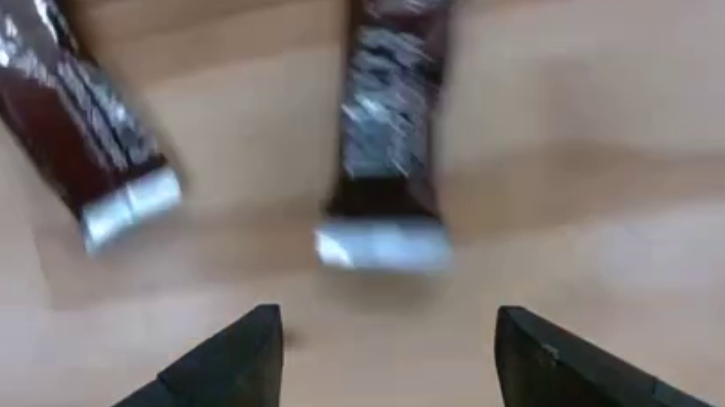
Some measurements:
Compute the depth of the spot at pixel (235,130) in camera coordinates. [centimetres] roughly 15.1 cm
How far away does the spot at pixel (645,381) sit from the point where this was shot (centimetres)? roughly 7.5 cm
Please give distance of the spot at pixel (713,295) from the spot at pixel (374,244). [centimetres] roughly 9.1 cm
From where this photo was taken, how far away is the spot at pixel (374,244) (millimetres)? roughly 144 mm
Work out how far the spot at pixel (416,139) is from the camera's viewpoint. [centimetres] roughly 14.1 cm
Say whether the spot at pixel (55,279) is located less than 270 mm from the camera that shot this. yes
